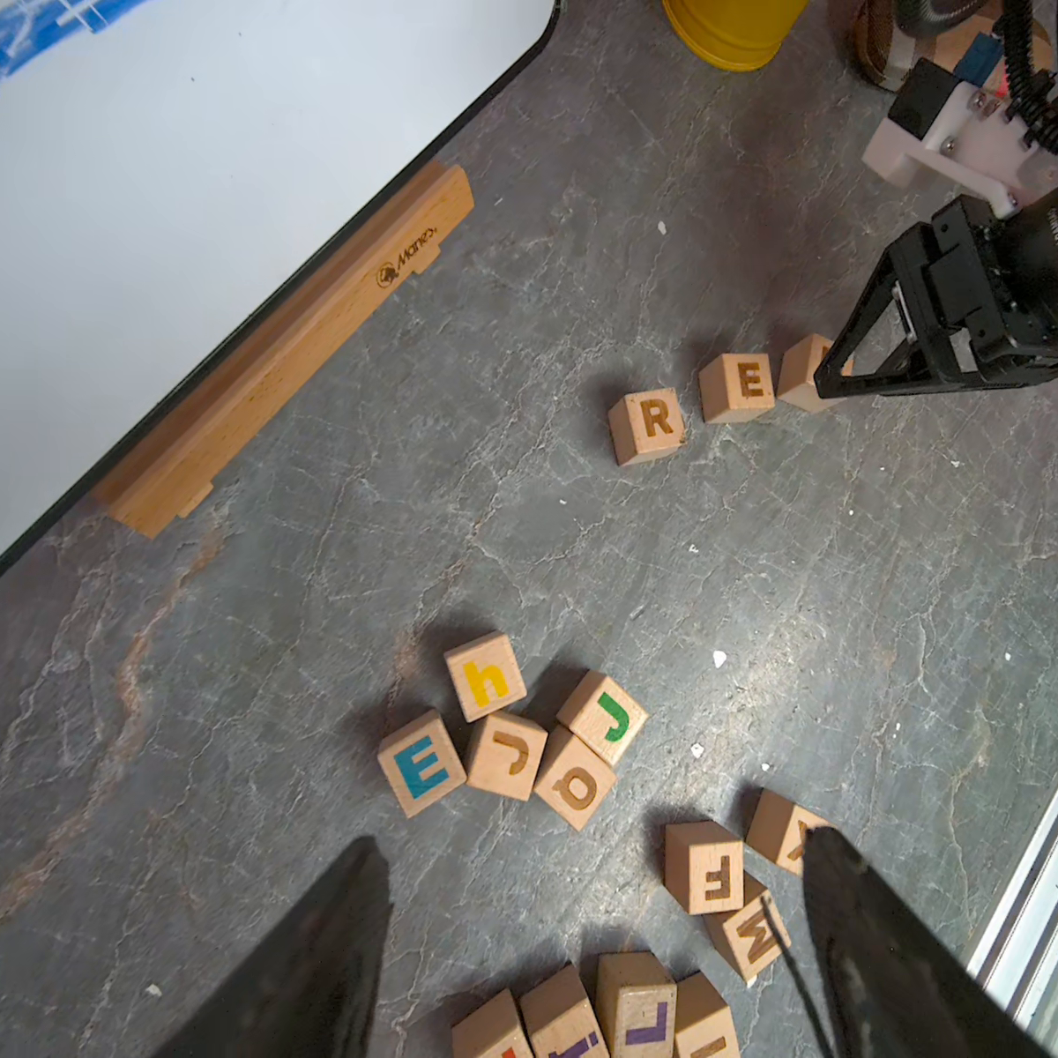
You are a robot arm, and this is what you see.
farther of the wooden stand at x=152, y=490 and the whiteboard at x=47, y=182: The wooden stand.
